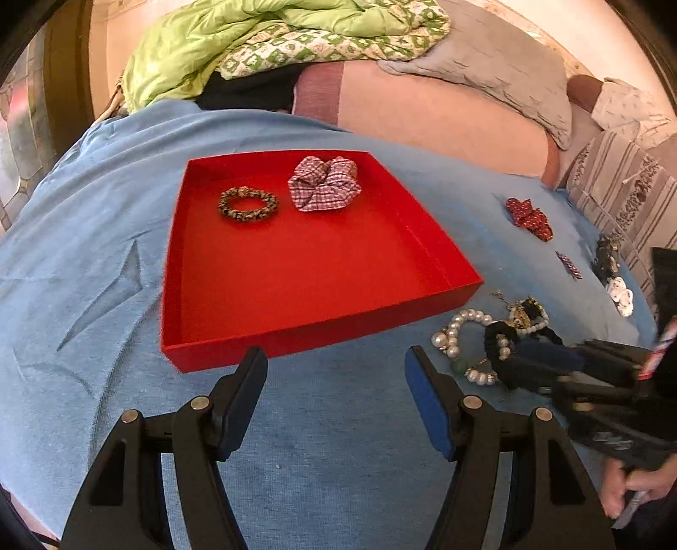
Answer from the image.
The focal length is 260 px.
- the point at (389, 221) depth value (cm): 28
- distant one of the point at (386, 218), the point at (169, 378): point at (386, 218)
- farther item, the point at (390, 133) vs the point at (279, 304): point at (390, 133)
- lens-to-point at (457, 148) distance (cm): 53
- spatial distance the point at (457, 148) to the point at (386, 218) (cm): 44
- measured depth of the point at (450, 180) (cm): 40
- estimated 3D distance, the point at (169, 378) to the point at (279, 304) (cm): 10
